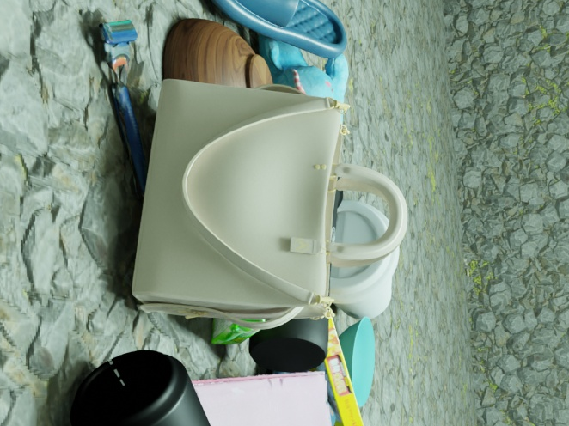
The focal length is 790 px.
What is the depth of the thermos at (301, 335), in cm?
78.4
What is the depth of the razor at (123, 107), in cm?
60.8
